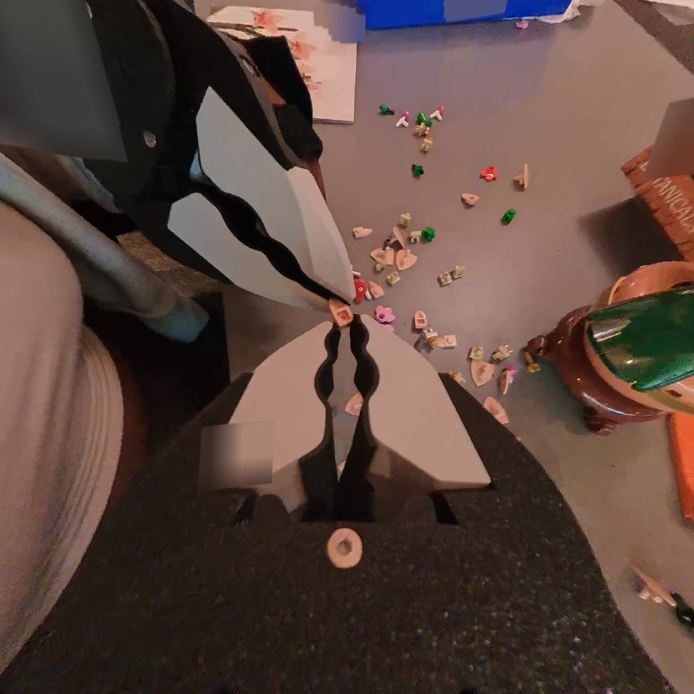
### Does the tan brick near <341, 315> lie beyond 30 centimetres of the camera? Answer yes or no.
No.

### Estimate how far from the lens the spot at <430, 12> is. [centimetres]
Approximately 35 centimetres.

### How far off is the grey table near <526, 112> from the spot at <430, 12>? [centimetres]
My estimate is 18 centimetres.

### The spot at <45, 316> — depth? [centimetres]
15 centimetres or so.

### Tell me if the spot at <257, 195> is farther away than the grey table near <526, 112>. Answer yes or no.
No.

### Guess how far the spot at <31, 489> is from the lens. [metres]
0.13 metres from the camera.

